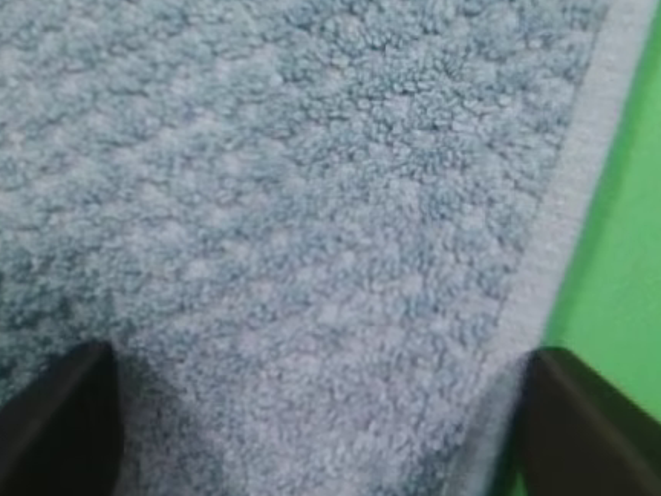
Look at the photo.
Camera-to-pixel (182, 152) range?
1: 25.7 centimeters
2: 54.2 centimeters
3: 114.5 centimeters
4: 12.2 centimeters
4
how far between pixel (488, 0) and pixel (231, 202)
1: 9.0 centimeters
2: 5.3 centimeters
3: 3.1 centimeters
2
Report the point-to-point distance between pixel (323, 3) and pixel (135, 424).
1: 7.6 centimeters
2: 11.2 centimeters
1
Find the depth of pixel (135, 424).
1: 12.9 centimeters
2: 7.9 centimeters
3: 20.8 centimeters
1
